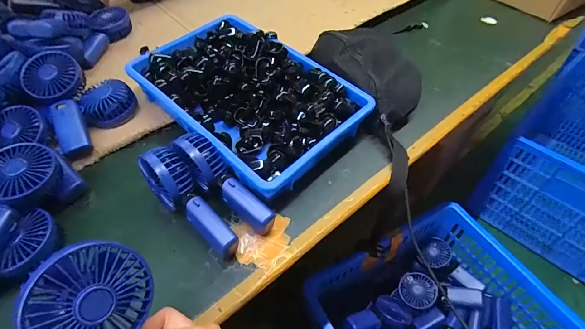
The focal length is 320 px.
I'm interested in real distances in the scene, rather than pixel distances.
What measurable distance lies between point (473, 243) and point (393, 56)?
0.532 metres

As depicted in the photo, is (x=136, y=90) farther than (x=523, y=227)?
No

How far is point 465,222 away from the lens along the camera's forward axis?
83.0 cm

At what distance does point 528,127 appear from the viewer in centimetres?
147.2

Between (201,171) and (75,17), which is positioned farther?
(75,17)

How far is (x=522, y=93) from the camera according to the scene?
171.6cm

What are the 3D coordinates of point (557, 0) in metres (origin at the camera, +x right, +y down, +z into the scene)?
(0.587, -0.365, 0.746)

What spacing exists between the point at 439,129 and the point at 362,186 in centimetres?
19.2

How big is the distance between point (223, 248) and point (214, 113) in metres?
0.246

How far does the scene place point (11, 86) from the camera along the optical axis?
0.500 m

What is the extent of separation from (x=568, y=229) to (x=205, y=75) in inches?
46.18

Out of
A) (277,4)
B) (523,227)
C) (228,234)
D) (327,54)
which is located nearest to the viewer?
(228,234)

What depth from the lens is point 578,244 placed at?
1.040 meters

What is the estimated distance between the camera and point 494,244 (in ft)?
2.571

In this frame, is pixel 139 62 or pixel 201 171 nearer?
pixel 201 171

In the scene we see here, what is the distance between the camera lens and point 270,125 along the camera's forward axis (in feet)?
1.686

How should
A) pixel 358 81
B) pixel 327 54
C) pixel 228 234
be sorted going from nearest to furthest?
pixel 228 234, pixel 358 81, pixel 327 54

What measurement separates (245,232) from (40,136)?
348mm

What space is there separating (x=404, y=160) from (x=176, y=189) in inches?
13.39

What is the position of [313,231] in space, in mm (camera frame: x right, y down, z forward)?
(28, 91, 441)

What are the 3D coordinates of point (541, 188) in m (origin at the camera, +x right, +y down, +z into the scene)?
(0.765, 0.074, 1.025)

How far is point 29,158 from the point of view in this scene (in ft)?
1.377

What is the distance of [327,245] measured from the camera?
0.685m
